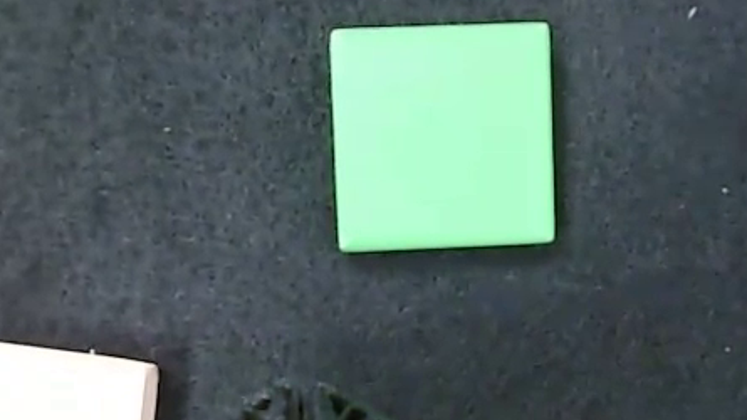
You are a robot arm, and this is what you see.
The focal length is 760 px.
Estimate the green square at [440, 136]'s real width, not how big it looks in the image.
Roughly 36 millimetres

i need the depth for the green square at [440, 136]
Roughly 125 millimetres

